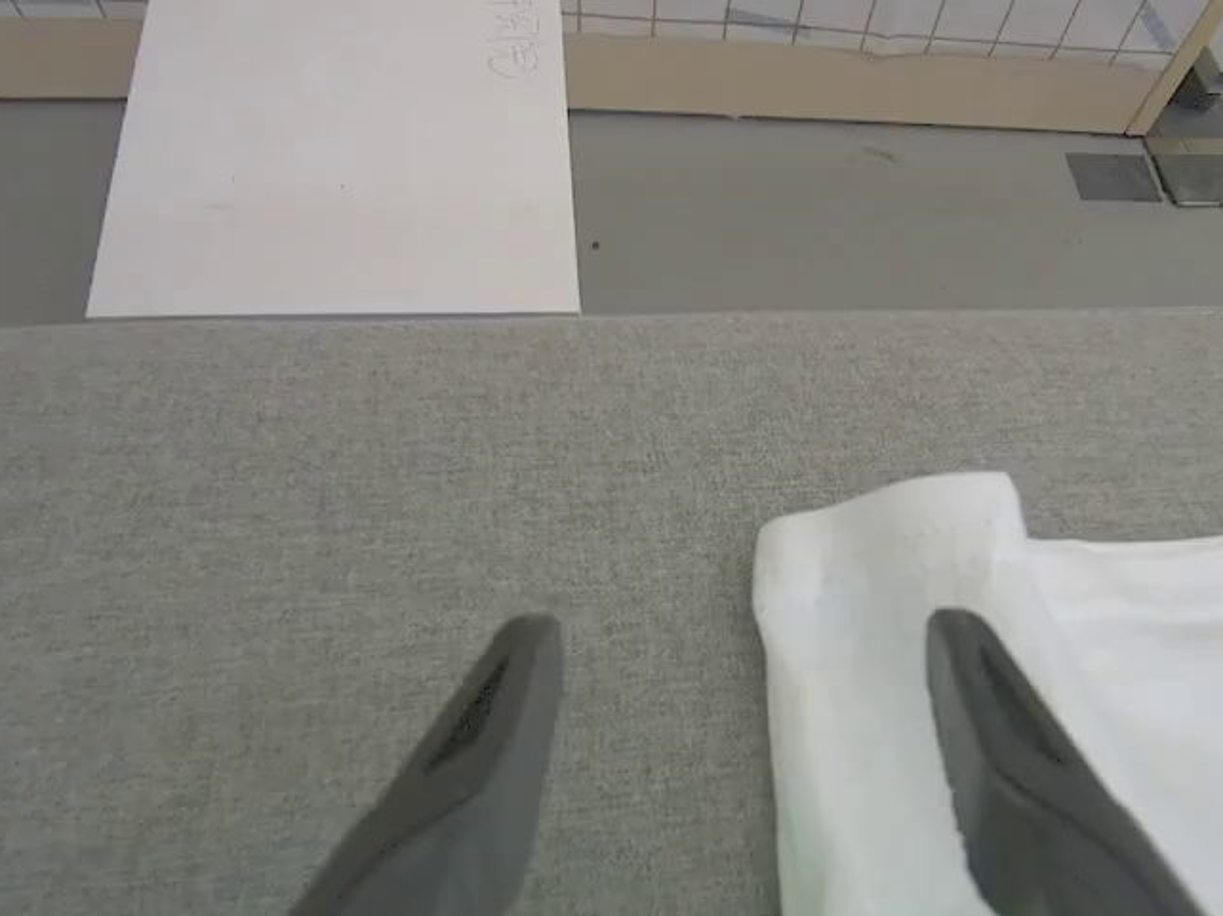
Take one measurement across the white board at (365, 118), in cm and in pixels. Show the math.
Real size ≈ 22.4 cm
Edges: (124, 121), (564, 116)
Size in the image = √((564 − 124)² + (121 − 116)²) = 440 px
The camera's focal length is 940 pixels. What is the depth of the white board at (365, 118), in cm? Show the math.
Depth = focal length × real size ÷ size in the image = 940 × 22.4 ÷ 440 = 47.9 cm
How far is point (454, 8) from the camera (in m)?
0.528
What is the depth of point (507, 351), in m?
0.198
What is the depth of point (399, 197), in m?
0.472
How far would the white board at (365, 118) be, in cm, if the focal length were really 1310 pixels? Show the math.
Depth = focal length × real size ÷ size in the image = 1310 × 22.4 ÷ 440 = 66.7 cm
